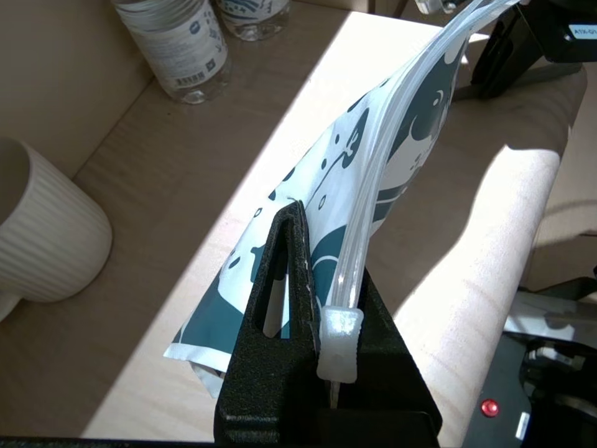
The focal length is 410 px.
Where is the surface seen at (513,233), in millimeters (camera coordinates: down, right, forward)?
(6, 144, 282)

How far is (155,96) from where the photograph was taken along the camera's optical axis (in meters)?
0.385

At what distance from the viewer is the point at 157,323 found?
0.923 ft

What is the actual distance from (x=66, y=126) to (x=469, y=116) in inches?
12.95

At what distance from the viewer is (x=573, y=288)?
74.9 cm

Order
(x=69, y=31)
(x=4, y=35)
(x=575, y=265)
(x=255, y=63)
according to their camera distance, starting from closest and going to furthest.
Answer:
(x=4, y=35) < (x=69, y=31) < (x=255, y=63) < (x=575, y=265)

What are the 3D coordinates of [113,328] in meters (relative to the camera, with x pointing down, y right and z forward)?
(0.076, -0.135, 0.284)

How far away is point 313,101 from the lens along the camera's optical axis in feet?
1.155

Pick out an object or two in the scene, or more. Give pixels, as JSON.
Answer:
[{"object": "small clear slider", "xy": [337, 343]}]

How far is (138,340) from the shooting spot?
27.7 centimetres

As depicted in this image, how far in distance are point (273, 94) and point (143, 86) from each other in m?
0.134

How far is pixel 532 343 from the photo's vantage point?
28.92 inches

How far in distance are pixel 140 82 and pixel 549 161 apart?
0.355 metres

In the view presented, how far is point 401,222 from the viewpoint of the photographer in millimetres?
290

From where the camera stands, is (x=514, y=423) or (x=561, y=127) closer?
(x=561, y=127)

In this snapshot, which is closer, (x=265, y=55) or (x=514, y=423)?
(x=265, y=55)

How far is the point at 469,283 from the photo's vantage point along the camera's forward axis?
267 mm

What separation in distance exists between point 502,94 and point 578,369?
0.638 m
